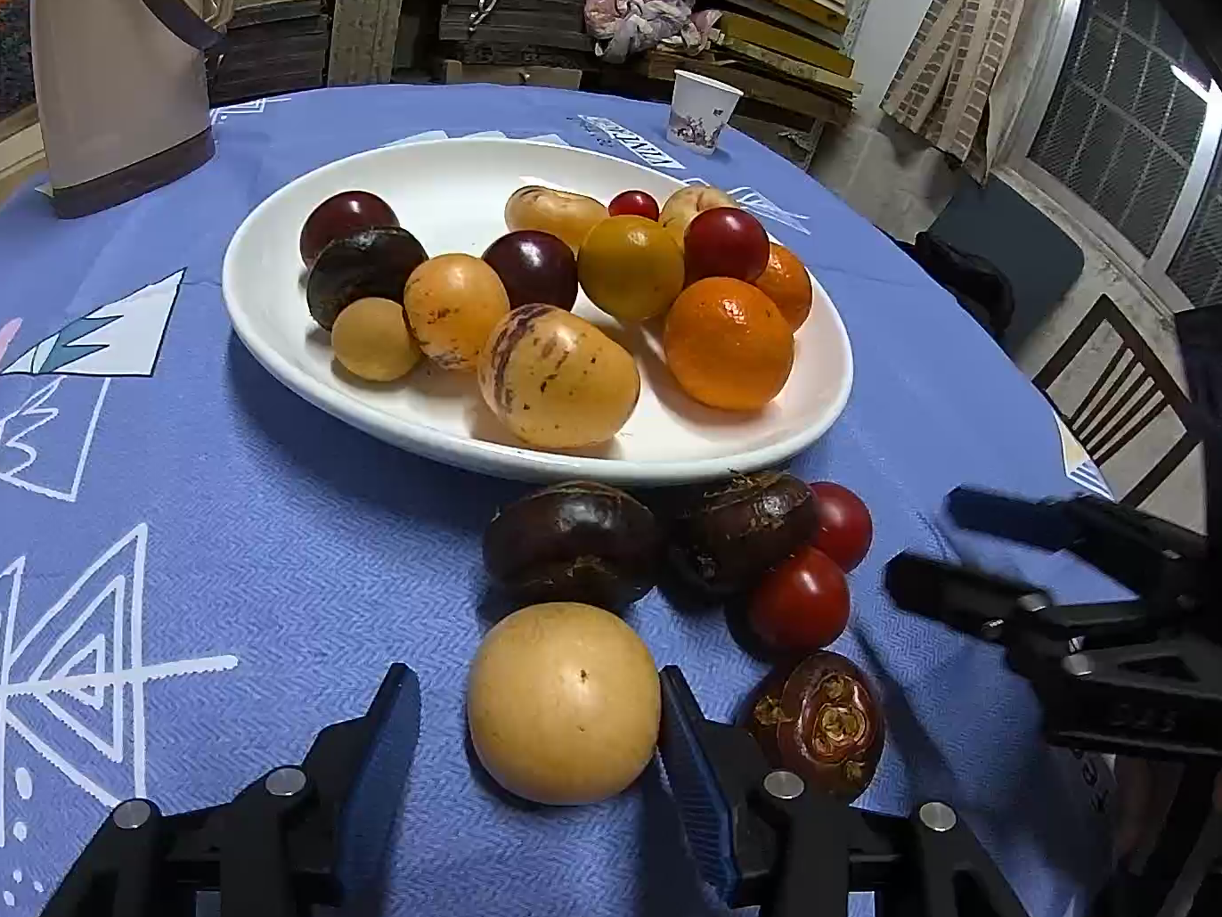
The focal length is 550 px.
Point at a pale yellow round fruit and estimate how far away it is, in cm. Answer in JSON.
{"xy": [566, 694], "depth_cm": 10.0}
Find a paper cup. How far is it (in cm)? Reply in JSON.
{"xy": [704, 102], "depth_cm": 39.5}
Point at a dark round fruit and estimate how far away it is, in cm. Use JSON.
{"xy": [347, 211], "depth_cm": 17.1}
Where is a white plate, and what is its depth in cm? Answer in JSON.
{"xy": [446, 192], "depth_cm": 25.1}
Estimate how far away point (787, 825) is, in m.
0.07
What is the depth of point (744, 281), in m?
0.17
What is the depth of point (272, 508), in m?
0.15
